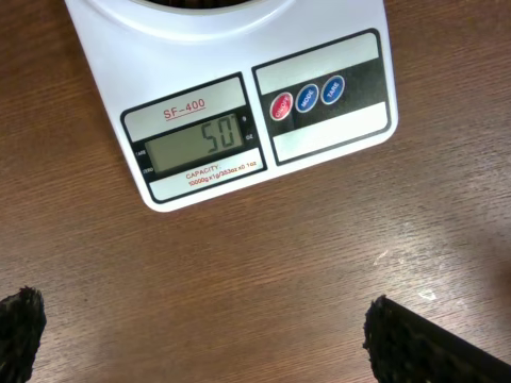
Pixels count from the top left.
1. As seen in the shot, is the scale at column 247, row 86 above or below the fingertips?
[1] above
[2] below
1
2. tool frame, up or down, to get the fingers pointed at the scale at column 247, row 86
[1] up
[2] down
1
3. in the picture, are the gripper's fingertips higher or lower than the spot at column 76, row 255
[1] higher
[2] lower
2
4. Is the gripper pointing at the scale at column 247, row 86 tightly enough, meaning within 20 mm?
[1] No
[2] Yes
1
